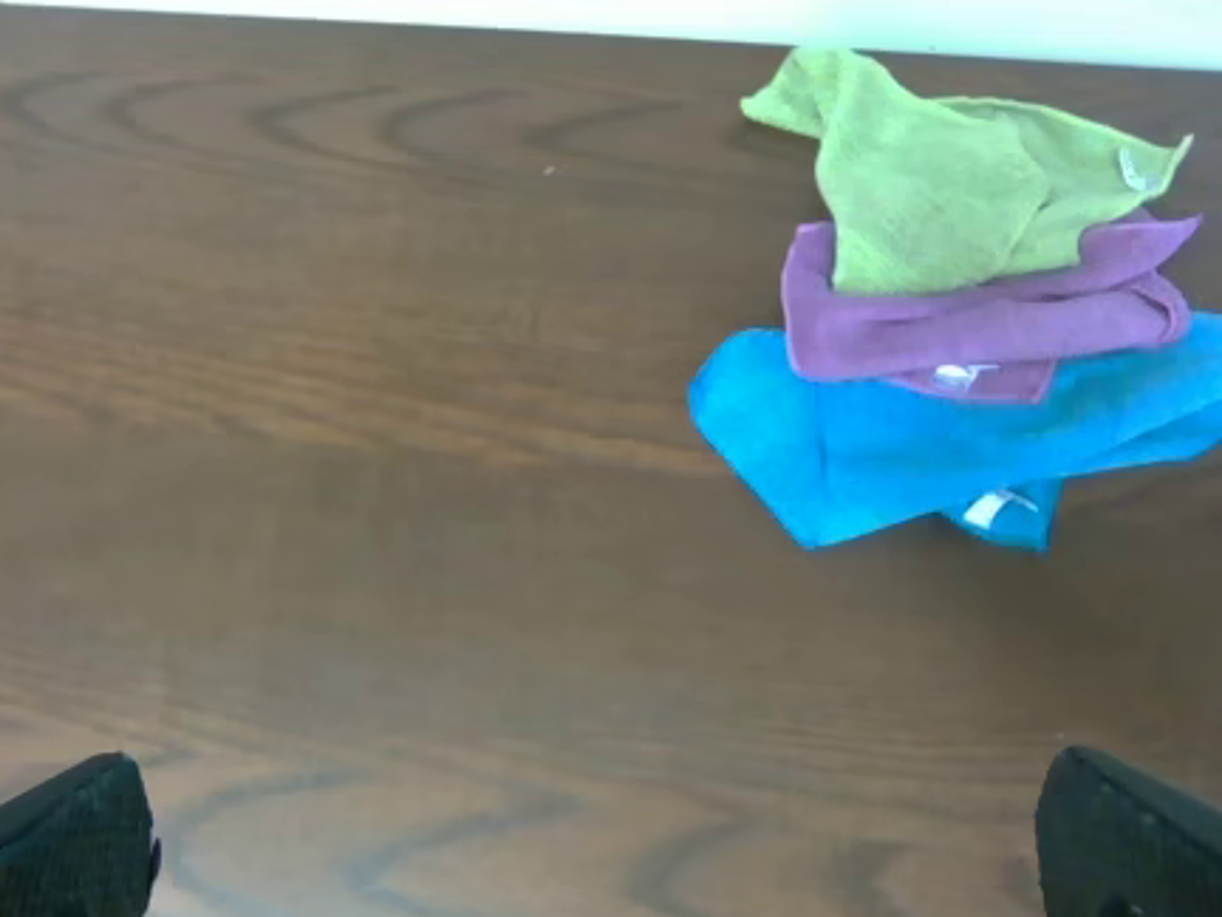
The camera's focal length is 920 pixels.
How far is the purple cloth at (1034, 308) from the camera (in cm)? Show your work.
Real size ≈ 22.4 cm
Edges: (788, 317), (1187, 303)
Apparent size = sqrt((1187 - 788)^2 + (317 - 303)^2) = 399 px
Depth = focal length * real size / apparent size = 920 * 22.4 / 399 = 51.6 cm
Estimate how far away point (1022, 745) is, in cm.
45.0
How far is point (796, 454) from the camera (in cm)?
50.8
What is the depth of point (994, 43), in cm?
63.2
